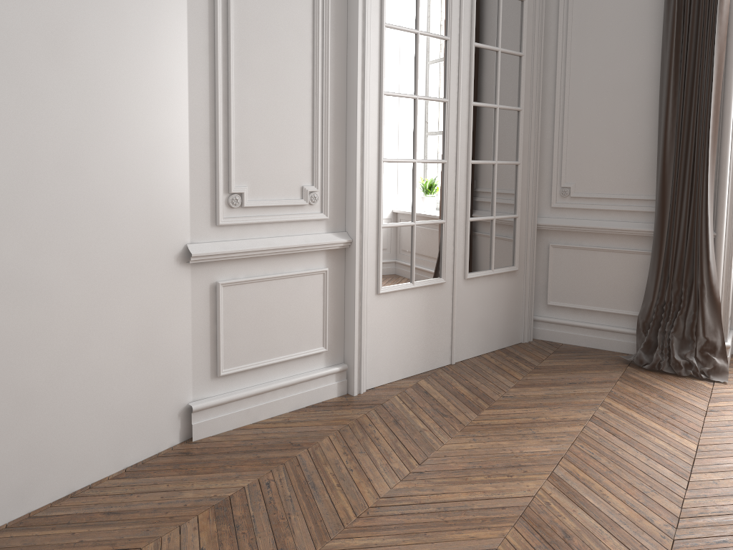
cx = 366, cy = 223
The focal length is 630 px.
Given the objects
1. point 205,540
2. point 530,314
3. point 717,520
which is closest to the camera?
point 205,540

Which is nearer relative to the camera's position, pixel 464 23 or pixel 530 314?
pixel 464 23

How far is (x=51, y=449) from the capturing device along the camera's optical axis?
212 cm

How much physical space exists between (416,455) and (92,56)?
6.25 feet

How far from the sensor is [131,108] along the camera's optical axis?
230 centimetres

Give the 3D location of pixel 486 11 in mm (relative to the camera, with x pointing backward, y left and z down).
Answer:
(-3652, -692, -1226)

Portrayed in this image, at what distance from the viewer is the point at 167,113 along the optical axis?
2.45m

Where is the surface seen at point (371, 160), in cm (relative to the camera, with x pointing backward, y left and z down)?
(-314, -3, -32)

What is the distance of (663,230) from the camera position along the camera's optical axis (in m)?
3.68

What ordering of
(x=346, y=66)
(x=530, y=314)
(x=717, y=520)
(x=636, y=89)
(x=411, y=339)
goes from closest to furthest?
(x=717, y=520) → (x=346, y=66) → (x=411, y=339) → (x=636, y=89) → (x=530, y=314)

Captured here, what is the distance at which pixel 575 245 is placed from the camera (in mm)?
4073

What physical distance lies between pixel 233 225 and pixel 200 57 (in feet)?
2.31

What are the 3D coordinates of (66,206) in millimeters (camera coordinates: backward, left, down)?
(-2113, 1003, -57)

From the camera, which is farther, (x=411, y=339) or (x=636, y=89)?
(x=636, y=89)

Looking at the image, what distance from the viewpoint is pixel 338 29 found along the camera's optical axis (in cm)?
300

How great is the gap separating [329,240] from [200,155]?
2.45 feet

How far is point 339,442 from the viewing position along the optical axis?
262 cm

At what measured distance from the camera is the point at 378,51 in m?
3.12

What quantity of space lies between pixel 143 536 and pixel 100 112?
139 cm

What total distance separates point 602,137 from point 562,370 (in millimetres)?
1462

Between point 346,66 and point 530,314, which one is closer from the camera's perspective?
point 346,66

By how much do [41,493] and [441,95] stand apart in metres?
2.56

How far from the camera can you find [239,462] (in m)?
2.44
